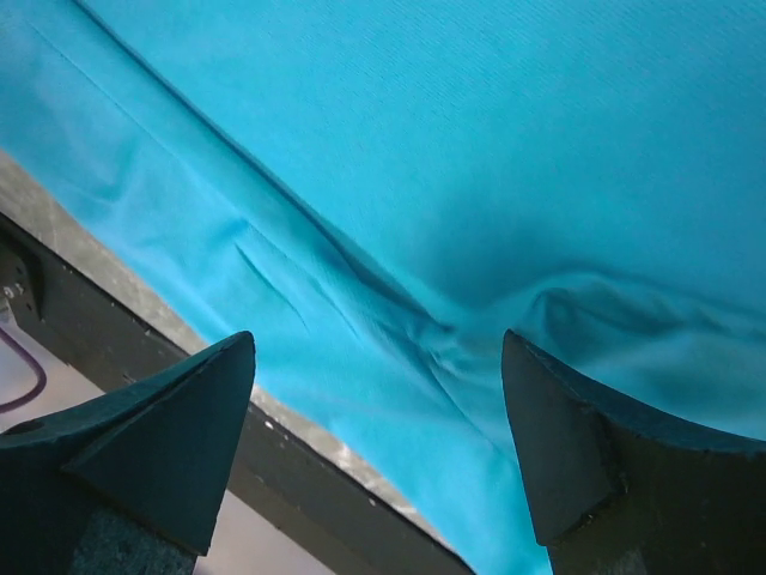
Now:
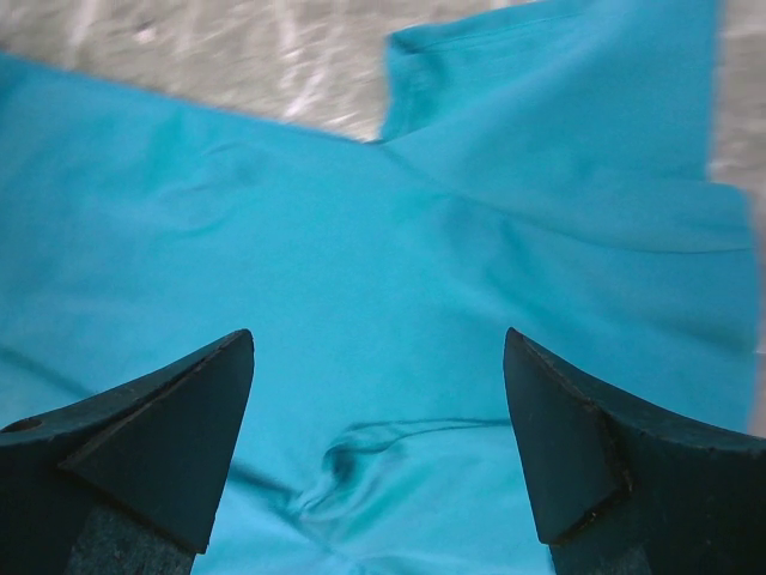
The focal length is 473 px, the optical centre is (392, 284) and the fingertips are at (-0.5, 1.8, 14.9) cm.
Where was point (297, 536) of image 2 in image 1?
[431, 389]
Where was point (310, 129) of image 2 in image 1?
out of view
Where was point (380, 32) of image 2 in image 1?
out of view
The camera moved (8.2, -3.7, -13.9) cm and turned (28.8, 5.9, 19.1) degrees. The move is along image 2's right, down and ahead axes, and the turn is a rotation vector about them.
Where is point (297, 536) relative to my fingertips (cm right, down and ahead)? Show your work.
In image 1: (431, 389)
Lens distortion: small
Corrected for the turn = (431, 389) rotated by (-28.8, -5.9, -19.1) degrees = (475, 674)
Disparity in x = 475 - 297 = 178 px
Pixels from centre = 475 - 392 = 83 px
Depth = (focal length · move right - pixels from centre · move ahead) / disparity = (473 · 8.2 - 83 · (-13.9)) / 178 = (3878.6 - (-1153.7)) / 178 = 5032.3 / 178 = 28.3 cm
Right of the camera = (x - centre x) · depth / focal length = (297 - 392) · 28.3 / 473 = -5.7 cm
Down from the camera = (y - centre y) · depth / focal length = (536 - 284) · 28.3 / 473 = 15.1 cm
Offset = (right, down, depth) - fingertips = (-5.7, 15.1, 28.3) - (-0.5, 1.8, 14.9) = (-5.2, 13.3, 13.4) cm
Between the fingers? no
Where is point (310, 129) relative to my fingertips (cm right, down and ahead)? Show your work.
In image 1: out of view, so can't triangulate
Estimated depth ≈ 25.4 cm
Right of the camera = (x - centre x) · depth / focal length = (310 - 392) · 25.4 / 473 = -4.4 cm
Down from the camera = (y - centre y) · depth / focal length = (129 - 284) · 25.4 / 473 = -8.3 cm
Offset = (right, down, depth) - fingertips = (-4.4, -8.3, 25.4) - (-0.5, 1.8, 14.9) = (-3.9, -10.1, 10.5) cm
Between the fingers? no
